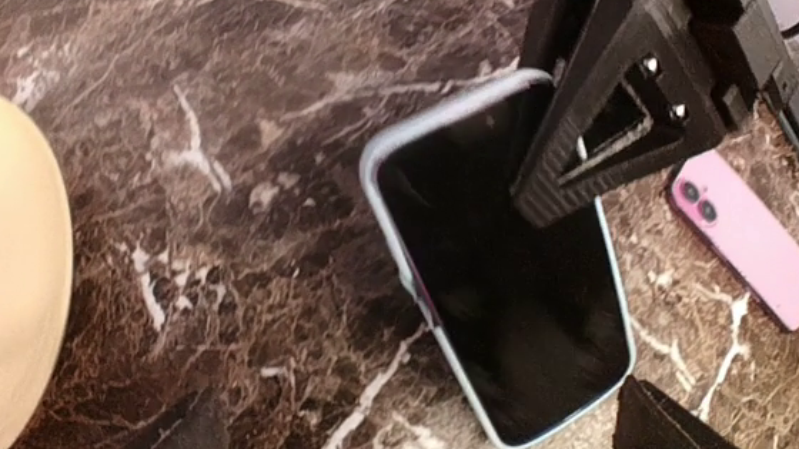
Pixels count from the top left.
**Check the distance from my fingertips to the tan disc seen at [17, 214]. No need to be exact.**
Approximately 21 cm.

**Should the end effector go left or right so it's aligned with the phone seen at [712, 197]?**
That's right.

**Forward distance along the gripper's axis, fingertips to the phone seen at [712, 197]? No need to be exact.**
The phone seen at [712, 197] is 19 cm ahead.

